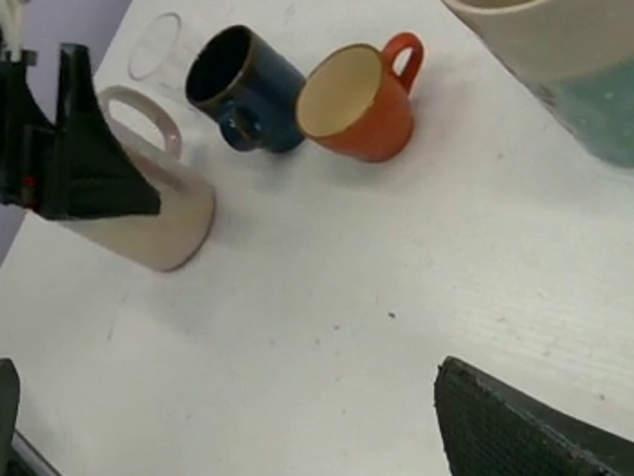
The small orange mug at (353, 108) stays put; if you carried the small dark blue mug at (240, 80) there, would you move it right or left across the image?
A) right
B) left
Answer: A
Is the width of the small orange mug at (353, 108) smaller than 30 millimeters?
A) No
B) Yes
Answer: A
